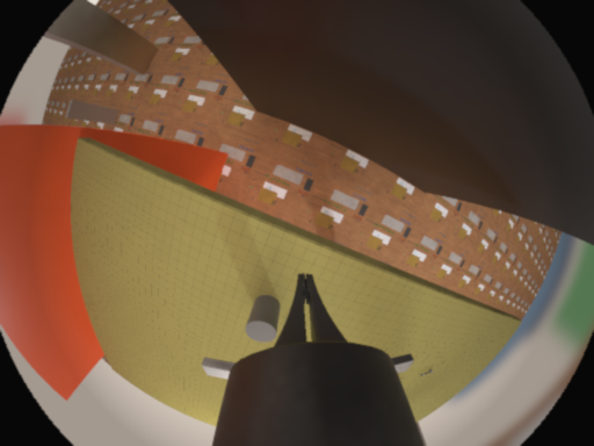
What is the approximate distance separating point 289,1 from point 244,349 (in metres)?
0.50

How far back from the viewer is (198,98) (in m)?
0.94

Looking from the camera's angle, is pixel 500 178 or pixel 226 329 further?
pixel 500 178

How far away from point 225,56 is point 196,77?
2.733ft

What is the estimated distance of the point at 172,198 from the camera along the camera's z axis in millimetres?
171

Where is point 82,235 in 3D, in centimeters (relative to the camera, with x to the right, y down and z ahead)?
(-36.2, 2.1, 18.7)

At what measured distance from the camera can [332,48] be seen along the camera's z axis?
24.9 cm

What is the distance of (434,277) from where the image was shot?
1.21 meters

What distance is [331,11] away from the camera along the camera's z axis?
155 millimetres

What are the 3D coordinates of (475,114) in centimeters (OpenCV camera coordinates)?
(31.3, -19.1, 20.4)

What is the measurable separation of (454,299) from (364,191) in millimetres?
935

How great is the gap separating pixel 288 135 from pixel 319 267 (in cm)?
97.4

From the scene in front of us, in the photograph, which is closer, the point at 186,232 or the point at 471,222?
the point at 186,232

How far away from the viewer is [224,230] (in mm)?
178

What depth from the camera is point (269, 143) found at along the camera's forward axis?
1.02 m

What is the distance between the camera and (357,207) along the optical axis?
1095 millimetres
